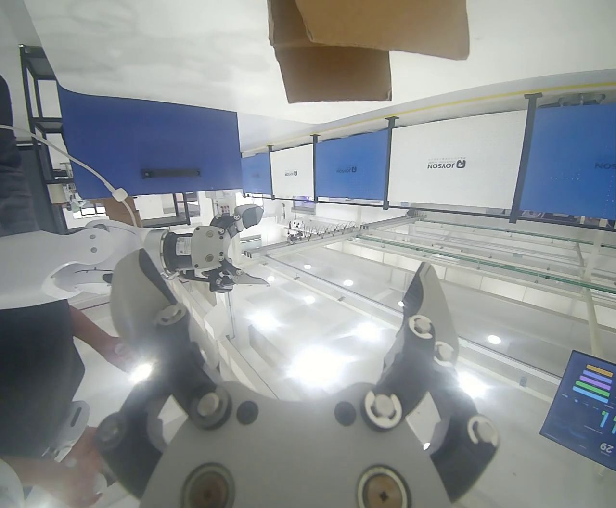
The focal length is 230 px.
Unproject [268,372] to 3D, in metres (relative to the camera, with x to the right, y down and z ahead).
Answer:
(-0.743, 2.863, 5.502)

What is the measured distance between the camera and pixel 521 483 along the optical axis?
247.8cm

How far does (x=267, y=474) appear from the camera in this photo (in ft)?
0.159

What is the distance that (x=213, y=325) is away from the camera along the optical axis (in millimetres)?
6628

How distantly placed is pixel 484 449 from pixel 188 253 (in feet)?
1.171

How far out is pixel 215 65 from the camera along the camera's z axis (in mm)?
320

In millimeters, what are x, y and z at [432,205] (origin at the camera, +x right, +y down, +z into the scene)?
(1611, -579, 2741)

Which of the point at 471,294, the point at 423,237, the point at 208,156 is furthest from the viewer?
the point at 423,237

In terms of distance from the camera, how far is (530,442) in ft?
8.939

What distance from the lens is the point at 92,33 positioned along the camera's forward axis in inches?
8.46

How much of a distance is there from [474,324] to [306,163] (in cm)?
427.0

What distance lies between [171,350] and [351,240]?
6934 millimetres

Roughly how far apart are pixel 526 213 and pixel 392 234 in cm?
405.6

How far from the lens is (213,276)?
13.79 inches

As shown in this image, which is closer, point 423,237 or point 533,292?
point 533,292

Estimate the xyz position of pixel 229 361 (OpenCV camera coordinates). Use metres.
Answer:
(-1.861, 2.892, 6.119)

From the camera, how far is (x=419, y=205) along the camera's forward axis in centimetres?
285.5

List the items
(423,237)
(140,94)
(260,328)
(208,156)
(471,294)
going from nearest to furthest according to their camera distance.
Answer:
(140,94), (208,156), (471,294), (423,237), (260,328)

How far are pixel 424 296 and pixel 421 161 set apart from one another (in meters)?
3.248

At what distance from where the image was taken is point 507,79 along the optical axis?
34.9cm

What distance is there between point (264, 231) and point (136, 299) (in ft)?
25.045

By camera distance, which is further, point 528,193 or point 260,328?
point 260,328

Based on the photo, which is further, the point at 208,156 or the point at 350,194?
the point at 350,194
